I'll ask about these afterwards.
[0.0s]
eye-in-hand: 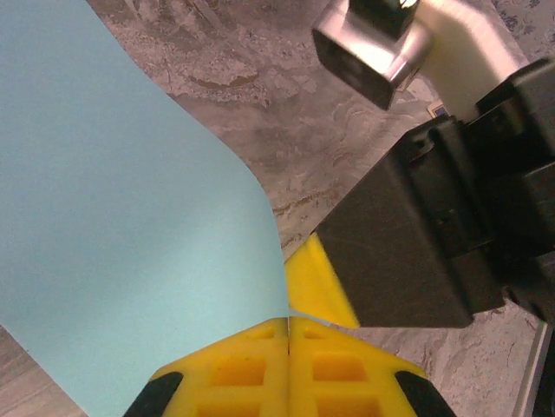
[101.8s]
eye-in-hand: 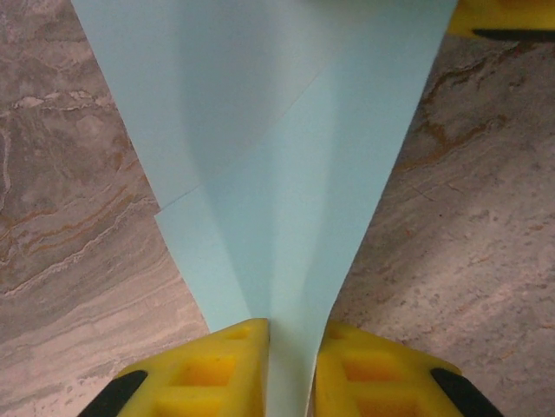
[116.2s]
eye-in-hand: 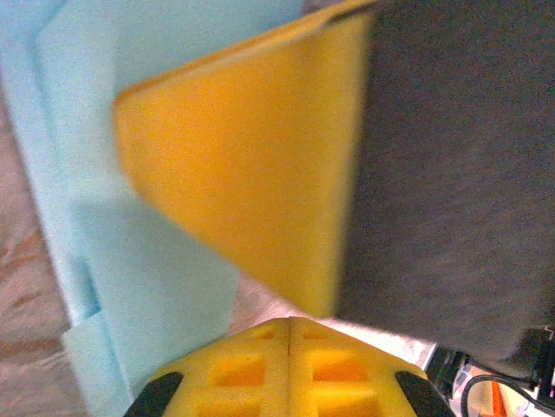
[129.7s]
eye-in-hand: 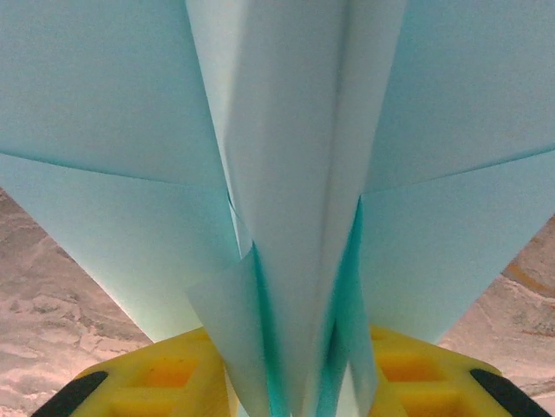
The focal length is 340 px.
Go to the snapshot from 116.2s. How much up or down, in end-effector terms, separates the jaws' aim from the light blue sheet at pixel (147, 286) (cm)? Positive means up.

+2.7

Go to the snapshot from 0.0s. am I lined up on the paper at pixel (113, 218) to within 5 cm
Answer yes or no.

no

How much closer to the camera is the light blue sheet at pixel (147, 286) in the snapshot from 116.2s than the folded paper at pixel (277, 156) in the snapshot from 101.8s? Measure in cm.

3.1

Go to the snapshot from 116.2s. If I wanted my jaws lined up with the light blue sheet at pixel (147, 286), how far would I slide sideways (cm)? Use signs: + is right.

-2.9

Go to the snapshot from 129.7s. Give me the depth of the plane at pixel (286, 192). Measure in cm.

7.8

